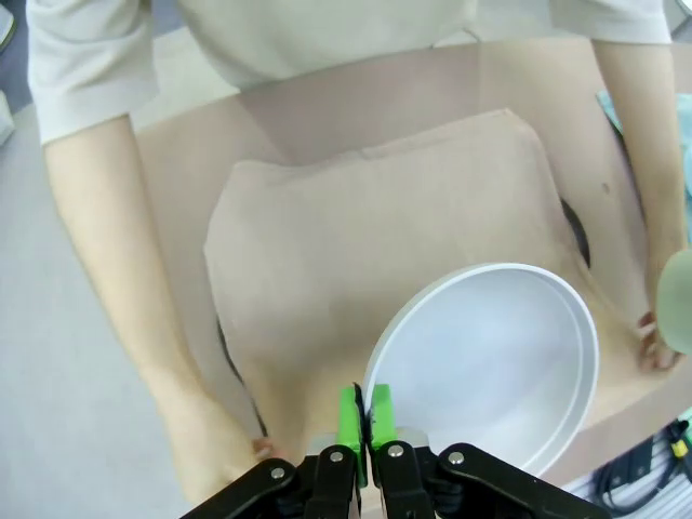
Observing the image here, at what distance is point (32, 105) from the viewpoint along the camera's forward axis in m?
1.183

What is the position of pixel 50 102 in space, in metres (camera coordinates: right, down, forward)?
(-0.230, -0.132, 0.231)

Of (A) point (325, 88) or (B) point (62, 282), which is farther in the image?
(B) point (62, 282)

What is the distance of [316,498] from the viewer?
0.085 m

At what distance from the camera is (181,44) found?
128.7cm

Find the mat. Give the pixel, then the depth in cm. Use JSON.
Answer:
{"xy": [357, 249], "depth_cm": 42.6}

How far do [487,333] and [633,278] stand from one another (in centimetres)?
47.3

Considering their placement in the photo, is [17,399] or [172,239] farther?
[17,399]

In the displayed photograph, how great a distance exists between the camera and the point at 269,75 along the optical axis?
43.6cm

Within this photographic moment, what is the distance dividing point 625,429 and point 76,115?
29.99 inches

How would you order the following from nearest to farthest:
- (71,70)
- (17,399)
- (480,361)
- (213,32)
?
(480,361)
(71,70)
(213,32)
(17,399)

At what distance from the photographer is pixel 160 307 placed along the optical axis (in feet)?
0.910

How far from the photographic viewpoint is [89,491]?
3.173 feet

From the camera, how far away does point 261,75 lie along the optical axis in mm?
435

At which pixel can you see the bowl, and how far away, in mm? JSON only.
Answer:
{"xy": [487, 368], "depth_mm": 167}

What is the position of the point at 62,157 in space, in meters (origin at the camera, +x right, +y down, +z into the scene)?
(-0.219, -0.087, 0.247)

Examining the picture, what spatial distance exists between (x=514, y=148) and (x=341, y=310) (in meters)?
0.304

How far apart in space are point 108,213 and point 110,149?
0.052m

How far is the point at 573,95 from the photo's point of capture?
1.591ft
